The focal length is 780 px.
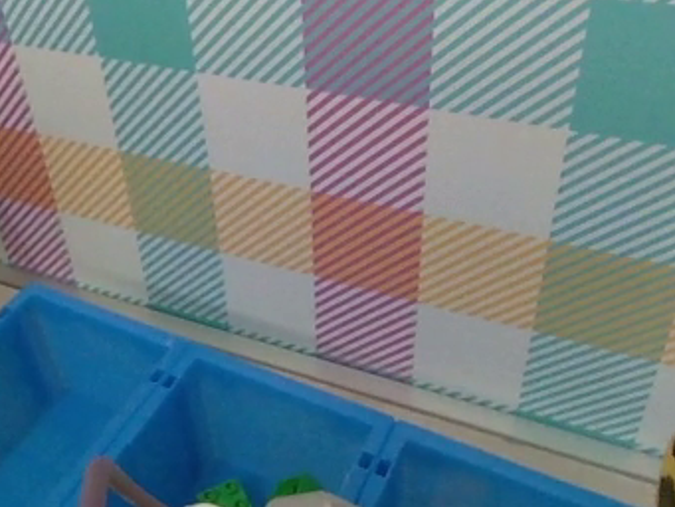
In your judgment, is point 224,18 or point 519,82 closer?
point 519,82

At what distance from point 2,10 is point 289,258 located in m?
0.31

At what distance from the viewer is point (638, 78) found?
454mm

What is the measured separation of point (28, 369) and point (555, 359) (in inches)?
16.09

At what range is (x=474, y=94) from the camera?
0.50 m

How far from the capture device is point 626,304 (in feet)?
1.83

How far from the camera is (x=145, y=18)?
544mm

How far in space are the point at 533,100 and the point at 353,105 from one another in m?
0.12

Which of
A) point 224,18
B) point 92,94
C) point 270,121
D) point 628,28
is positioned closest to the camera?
point 628,28

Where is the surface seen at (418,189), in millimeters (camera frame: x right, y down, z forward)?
(57, -46, 558)

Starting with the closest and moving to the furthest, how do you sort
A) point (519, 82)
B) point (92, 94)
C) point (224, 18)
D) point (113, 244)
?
point (519, 82) → point (224, 18) → point (92, 94) → point (113, 244)

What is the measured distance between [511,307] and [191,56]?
301mm

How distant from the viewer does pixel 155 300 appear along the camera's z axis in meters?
0.75

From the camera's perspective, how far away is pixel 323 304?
669mm

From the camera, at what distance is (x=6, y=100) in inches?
25.58

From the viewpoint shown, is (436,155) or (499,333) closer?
(436,155)

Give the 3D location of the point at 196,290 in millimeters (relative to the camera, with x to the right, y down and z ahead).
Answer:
(-131, 33, 720)

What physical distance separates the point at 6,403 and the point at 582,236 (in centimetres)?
44.2

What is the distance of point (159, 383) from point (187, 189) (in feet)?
0.60

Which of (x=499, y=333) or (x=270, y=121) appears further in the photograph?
(x=499, y=333)

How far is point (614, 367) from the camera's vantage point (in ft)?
1.96

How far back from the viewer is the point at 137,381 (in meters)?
0.60

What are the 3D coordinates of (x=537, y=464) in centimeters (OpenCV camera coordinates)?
(15.2, 16.1, 63.3)
